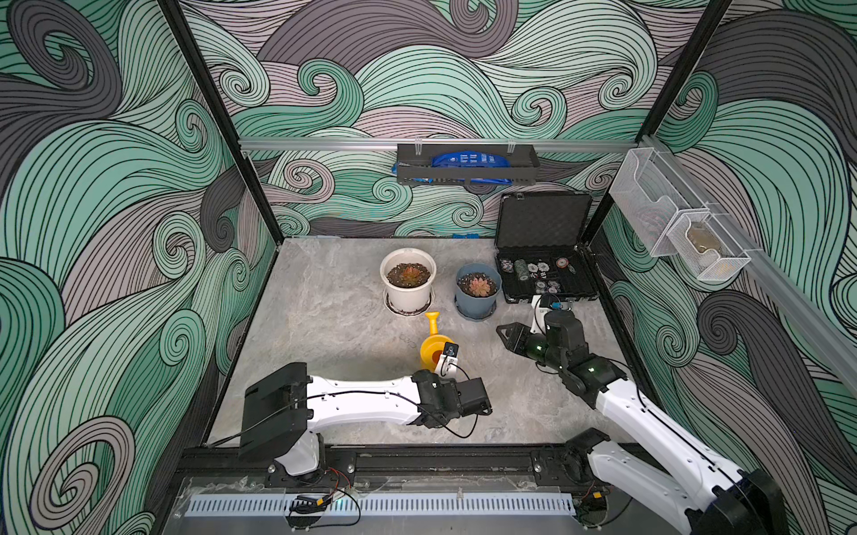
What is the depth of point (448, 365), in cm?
68.4
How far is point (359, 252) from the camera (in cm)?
118.9
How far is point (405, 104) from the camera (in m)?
0.902
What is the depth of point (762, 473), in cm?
40.8
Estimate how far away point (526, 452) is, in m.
0.776
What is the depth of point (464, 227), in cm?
124.0
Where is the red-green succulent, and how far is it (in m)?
(409, 275), 0.980 m
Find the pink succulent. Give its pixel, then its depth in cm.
(476, 284), 96.5 cm
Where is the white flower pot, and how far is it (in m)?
(408, 275), 0.980 m
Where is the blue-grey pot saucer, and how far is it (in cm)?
(493, 310), 102.1 cm
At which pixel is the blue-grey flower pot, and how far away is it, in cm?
(473, 308), 98.2 cm
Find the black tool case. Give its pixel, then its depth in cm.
(538, 254), 113.8 cm
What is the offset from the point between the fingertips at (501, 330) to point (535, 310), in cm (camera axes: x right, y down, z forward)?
5.4, -6.3, -9.0
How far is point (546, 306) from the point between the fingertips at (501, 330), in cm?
14.2
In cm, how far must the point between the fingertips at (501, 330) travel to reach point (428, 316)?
19.8
